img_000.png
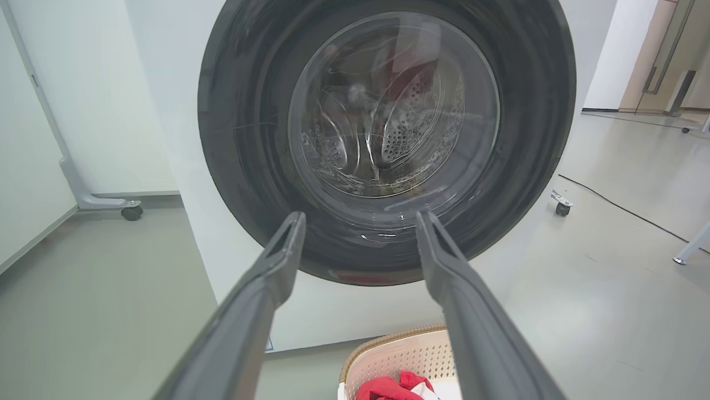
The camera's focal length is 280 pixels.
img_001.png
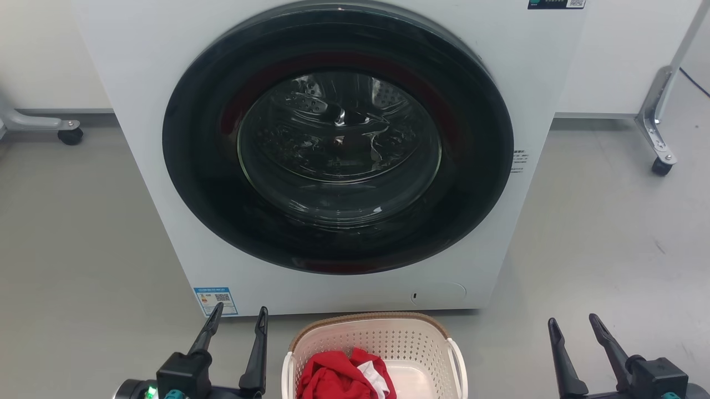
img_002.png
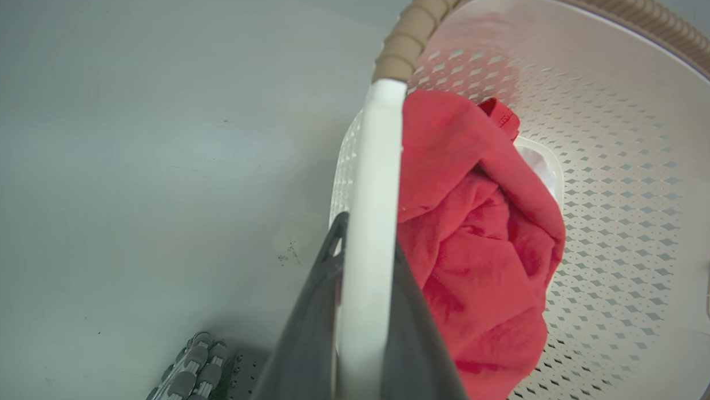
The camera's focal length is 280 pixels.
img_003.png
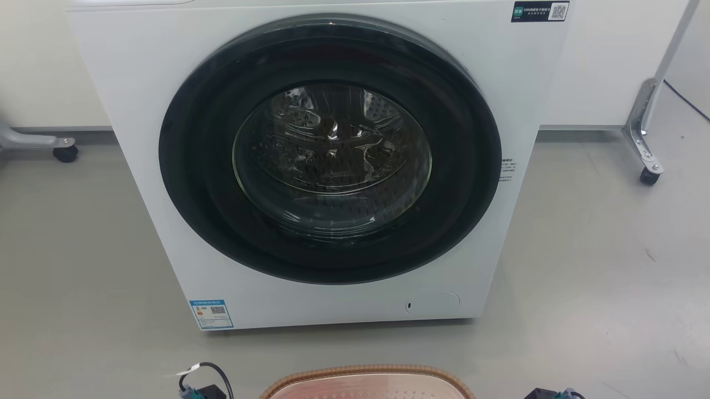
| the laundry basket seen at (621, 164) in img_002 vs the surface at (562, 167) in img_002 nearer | the laundry basket seen at (621, 164) in img_002 |
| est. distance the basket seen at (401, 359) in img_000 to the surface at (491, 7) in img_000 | 54 cm |
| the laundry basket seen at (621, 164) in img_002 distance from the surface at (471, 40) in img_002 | 20 cm |
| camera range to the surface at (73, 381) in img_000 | 50 cm |
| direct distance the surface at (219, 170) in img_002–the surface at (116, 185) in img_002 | 11 cm |
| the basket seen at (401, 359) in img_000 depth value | 49 cm |
